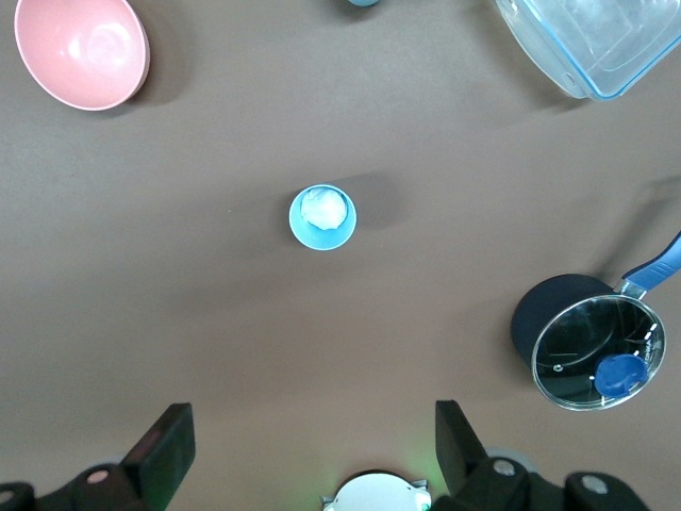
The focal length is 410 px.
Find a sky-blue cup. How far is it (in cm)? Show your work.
Location: (315, 238)
Opposite edges: (289, 217), (355, 217)
Size in pixels = 355 − 289 = 66 px
Real size ≈ 8.5 cm
Distance from the camera = focal length × real size / size in pixels = 410 × 8.5 / 66 = 52.8 cm
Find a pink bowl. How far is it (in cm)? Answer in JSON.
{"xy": [83, 48], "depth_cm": 47.4}
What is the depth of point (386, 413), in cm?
65.4
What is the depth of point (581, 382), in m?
0.576
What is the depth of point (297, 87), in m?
0.503
